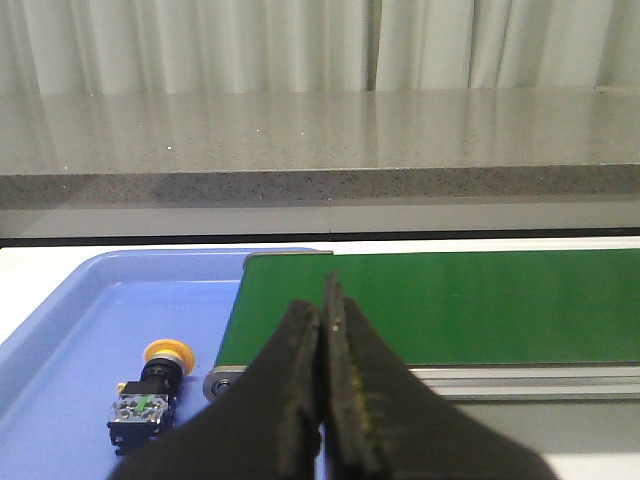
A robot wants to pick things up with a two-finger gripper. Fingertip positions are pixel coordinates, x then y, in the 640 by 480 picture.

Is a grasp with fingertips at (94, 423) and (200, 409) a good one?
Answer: Yes

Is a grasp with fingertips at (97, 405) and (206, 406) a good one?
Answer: Yes

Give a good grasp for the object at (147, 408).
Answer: [[105, 395], [207, 408]]

